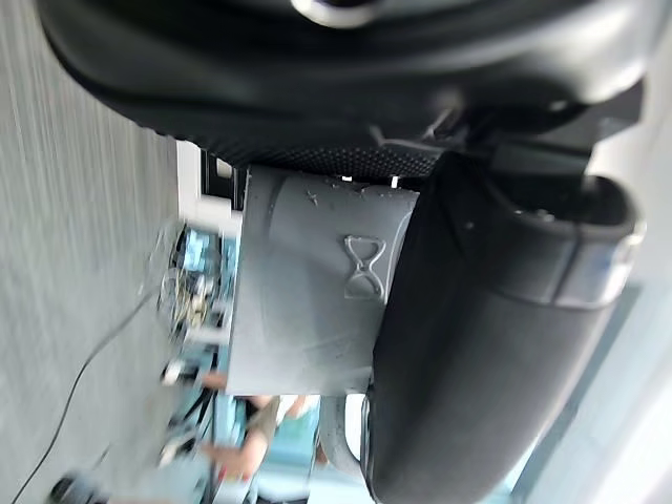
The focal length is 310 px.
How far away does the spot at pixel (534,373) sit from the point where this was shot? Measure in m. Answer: 0.053 m
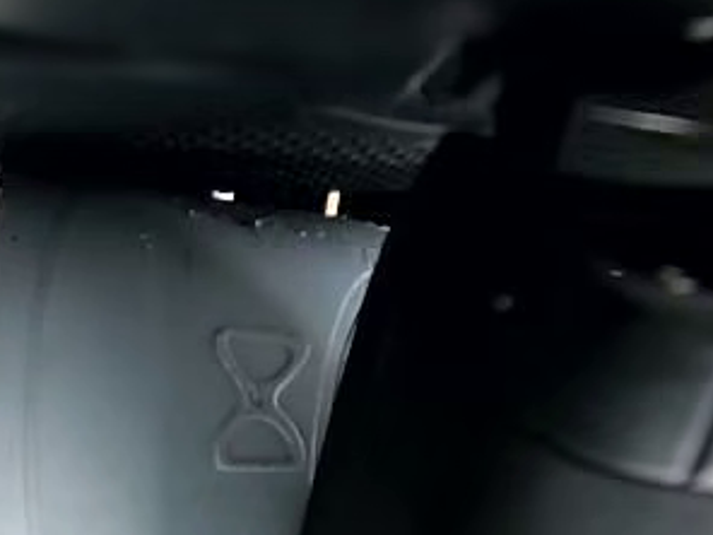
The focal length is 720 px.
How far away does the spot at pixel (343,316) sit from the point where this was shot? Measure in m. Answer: 0.084 m
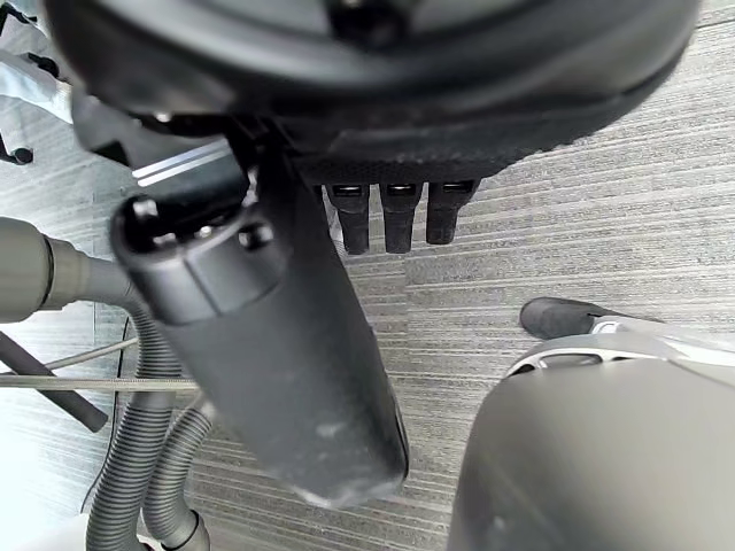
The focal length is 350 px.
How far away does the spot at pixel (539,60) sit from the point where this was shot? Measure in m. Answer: 0.043 m
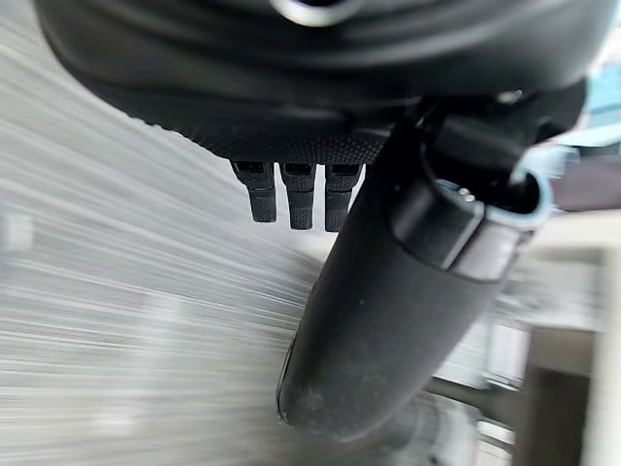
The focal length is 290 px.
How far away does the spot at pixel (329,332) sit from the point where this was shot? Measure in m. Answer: 0.062 m
